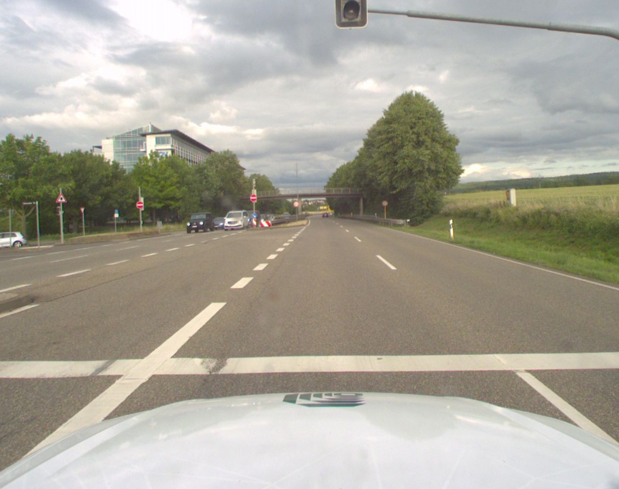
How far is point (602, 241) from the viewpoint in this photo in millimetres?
17284

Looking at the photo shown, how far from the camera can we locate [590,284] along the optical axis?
31.7 feet

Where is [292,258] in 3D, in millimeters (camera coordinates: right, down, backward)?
(-525, 426, -16313)

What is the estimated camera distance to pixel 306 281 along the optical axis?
10.5 meters

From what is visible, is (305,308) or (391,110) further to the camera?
(391,110)

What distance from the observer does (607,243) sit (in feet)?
55.0

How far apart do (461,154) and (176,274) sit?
42.0m

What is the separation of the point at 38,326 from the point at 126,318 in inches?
45.1

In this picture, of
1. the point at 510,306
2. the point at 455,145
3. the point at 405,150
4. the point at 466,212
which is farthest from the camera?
the point at 455,145

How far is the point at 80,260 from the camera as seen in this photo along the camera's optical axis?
19.6 metres

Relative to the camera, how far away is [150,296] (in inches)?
367

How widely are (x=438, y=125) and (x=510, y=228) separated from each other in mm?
26470

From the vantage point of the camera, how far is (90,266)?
1614 cm

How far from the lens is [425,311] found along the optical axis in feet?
24.1

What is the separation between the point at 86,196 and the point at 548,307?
57.2m

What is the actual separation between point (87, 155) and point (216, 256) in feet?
193

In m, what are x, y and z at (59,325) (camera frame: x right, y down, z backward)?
(-3.49, 1.10, -6.98)

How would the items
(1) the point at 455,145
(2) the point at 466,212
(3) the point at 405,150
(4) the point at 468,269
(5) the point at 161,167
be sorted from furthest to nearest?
(5) the point at 161,167
(1) the point at 455,145
(3) the point at 405,150
(2) the point at 466,212
(4) the point at 468,269

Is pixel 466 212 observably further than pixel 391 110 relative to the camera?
No

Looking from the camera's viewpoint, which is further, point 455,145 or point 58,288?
point 455,145

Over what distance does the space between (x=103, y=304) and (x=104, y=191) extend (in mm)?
52734

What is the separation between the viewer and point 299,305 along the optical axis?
800cm

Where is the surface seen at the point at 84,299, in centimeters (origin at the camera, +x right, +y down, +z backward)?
(-418, 99, -924)
